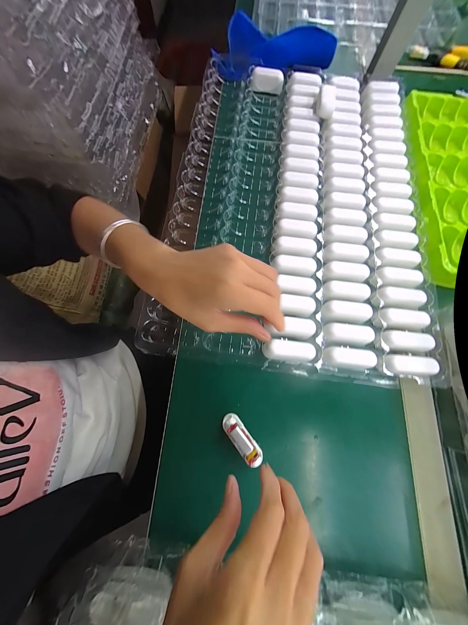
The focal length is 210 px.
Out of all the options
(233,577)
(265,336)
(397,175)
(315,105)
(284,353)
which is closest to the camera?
(233,577)

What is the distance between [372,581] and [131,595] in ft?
0.770

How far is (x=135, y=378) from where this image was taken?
15.06 inches

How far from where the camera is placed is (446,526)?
0.236 meters

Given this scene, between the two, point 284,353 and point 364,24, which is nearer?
point 284,353

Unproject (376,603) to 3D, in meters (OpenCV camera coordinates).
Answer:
(0.133, 0.272, 0.199)

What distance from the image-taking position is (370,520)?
1.055 ft

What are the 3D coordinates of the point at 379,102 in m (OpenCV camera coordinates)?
(0.270, -0.389, 0.393)

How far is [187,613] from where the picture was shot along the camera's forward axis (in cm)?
12.0

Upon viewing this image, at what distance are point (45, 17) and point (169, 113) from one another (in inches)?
32.59

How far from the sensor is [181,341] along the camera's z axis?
0.943 ft

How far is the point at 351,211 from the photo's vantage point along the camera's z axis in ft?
1.069

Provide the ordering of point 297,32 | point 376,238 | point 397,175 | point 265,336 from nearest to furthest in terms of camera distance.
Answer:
point 265,336, point 376,238, point 397,175, point 297,32

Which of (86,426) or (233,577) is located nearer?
(233,577)

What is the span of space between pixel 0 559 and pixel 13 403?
102 millimetres

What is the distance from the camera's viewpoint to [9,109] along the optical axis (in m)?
0.479

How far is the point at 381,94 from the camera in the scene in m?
0.397

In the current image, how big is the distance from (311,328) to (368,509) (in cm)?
31.3

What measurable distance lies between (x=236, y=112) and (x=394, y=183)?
313 millimetres

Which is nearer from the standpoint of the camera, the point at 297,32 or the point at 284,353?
the point at 284,353

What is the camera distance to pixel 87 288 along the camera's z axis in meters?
0.764

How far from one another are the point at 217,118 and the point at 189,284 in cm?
40.0

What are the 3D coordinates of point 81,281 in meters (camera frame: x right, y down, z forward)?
(-0.524, -0.106, 0.730)
